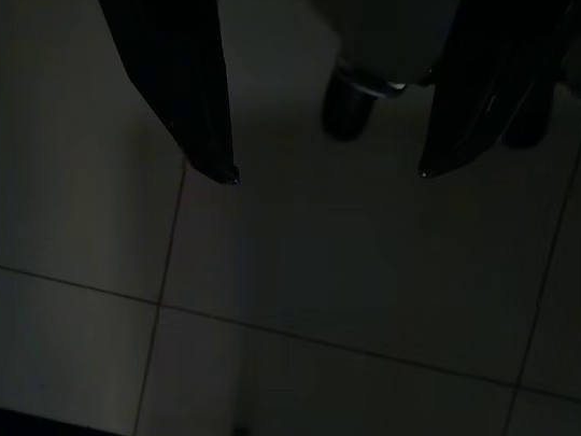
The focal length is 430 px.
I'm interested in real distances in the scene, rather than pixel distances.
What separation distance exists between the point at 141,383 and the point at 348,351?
35.2cm

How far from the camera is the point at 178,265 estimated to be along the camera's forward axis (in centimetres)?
69.2

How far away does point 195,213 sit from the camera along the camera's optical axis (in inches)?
26.94

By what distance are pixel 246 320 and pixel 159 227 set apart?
0.207 m

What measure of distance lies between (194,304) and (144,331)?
98 mm

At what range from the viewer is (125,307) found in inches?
27.68

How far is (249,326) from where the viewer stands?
69.2 cm

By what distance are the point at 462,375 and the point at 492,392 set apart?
0.058 meters

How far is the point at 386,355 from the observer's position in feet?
2.256

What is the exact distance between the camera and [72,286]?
0.708 metres

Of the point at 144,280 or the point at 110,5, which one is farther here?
the point at 144,280

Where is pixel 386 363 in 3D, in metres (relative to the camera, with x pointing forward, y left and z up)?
(0.689, -0.159, -0.239)

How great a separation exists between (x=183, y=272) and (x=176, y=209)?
0.104 metres

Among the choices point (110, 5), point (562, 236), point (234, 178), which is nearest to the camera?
point (110, 5)

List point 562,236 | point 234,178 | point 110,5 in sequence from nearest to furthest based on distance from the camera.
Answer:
point 110,5 → point 234,178 → point 562,236

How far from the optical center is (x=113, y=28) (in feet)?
0.228

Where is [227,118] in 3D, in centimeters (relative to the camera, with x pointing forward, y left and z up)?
(9.3, 1.4, 2.1)

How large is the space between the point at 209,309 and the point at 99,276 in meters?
0.193

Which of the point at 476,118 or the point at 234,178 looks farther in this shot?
the point at 234,178

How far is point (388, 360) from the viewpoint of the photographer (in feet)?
2.258

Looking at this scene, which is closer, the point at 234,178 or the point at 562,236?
the point at 234,178

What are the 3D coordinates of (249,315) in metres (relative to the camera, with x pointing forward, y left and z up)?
(0.691, 0.067, -0.160)

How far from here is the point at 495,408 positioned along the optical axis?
0.685 metres
